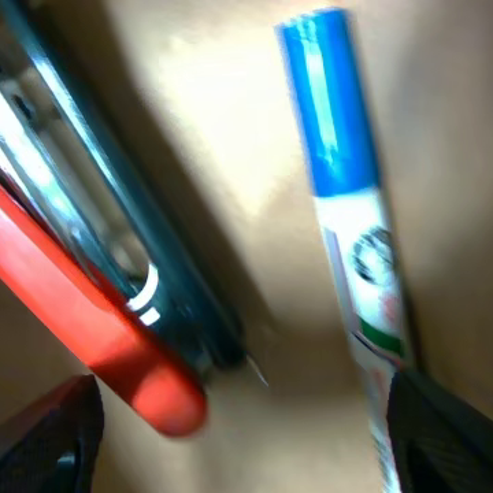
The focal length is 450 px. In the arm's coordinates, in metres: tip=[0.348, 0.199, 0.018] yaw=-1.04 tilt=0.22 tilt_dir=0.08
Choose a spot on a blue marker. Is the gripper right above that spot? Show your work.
Blue marker: pixel (315, 34)
Where the gripper would land: (236, 372)
Gap right in the image ≈ 0.016 m
Gap up in the image ≈ 0.077 m
Image right, in the arm's axes = (cos(yaw), sin(yaw)) = (cos(-1.04), sin(-1.04)) = (0.506, -0.862)
Image up, in the arm's axes = (-sin(yaw), cos(yaw)) = (0.862, 0.506)
Move = gap right × image right + gap up × image up = 0.016 × (0.506, -0.862) + 0.077 × (0.862, 0.506) = (0.074, 0.025) m
Goal = tip + move = (0.348, 0.199) + (0.074, 0.025) = (0.422, 0.224) m
Distance to move = √(0.074² + 0.025²) = 0.078 m
Lined up (within 0.02 m)? 0.078 ≥ 0.02, so no
